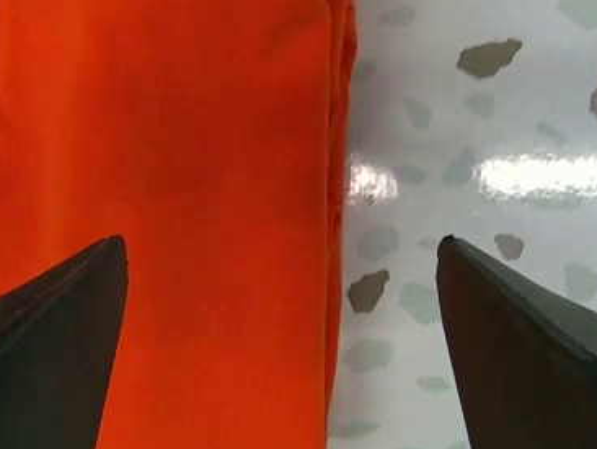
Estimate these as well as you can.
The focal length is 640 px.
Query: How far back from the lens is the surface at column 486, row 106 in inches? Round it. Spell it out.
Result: eight inches
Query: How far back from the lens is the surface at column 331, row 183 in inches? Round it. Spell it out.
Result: eight inches
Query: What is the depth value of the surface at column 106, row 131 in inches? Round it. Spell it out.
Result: eight inches
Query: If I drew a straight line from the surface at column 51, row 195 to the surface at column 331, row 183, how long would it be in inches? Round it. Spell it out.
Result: four inches
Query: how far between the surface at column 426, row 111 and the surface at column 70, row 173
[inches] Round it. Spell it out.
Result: five inches
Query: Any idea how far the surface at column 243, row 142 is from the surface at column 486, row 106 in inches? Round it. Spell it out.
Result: three inches
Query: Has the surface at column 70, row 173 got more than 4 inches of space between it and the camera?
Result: yes
